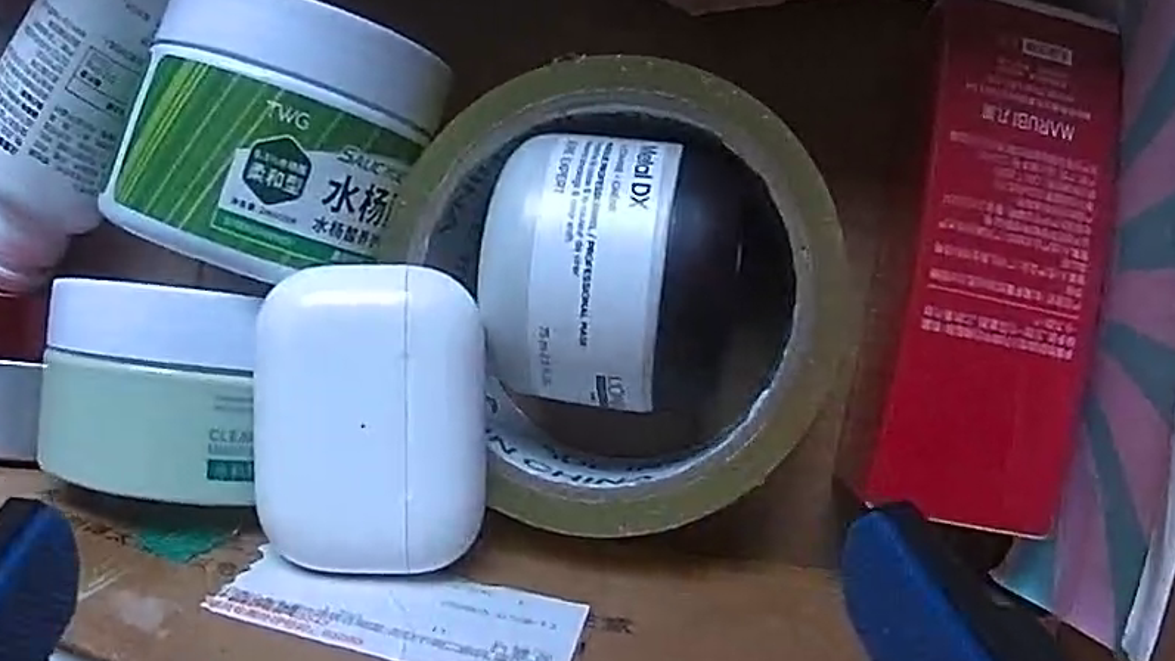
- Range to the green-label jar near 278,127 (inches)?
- About 6.8 in
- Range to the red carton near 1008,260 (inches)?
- About 5.9 in
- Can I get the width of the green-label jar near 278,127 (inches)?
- About 2.3 in
